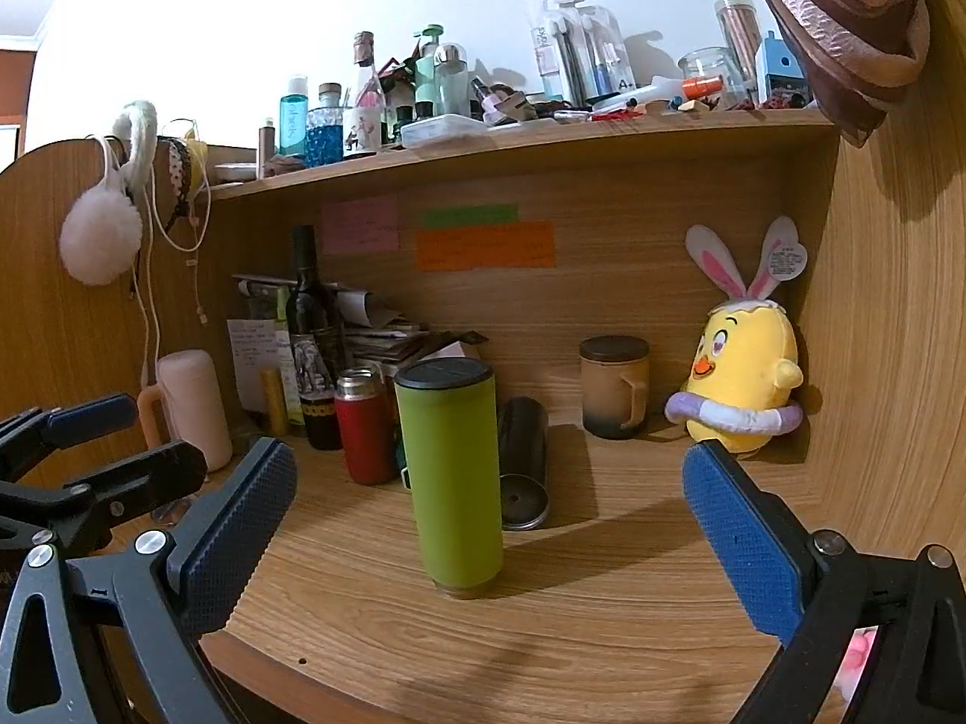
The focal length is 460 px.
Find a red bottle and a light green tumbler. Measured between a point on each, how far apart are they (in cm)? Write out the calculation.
Red bottle: pixel (361, 400), depth: about 46.6 cm
Light green tumbler: pixel (444, 397), depth: about 27.0 cm
Offset across the image: about 11.4 cm
Depth offset = 46.6 - 27.0 = 19.6 cm
Distance = sqrt(offset across the image^2 + depth offset^2) = sqrt(11.4^2 + 19.6^2) = 22.7 cm
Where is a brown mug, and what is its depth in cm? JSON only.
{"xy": [614, 363], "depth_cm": 53.0}
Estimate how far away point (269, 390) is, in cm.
60.9
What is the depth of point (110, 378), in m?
0.42
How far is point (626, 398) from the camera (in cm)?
53.1
